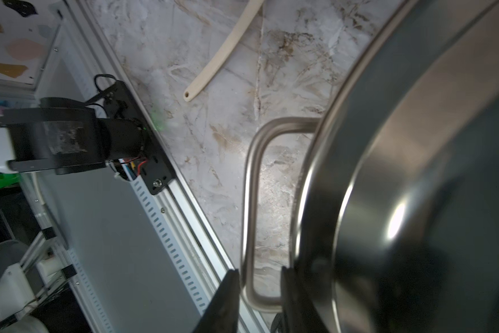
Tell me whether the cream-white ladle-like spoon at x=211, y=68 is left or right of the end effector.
left
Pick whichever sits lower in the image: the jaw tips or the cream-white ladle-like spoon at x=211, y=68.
the jaw tips
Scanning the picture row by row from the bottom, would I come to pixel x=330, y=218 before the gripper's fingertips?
no
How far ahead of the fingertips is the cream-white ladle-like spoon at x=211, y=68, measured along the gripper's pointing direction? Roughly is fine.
24 centimetres
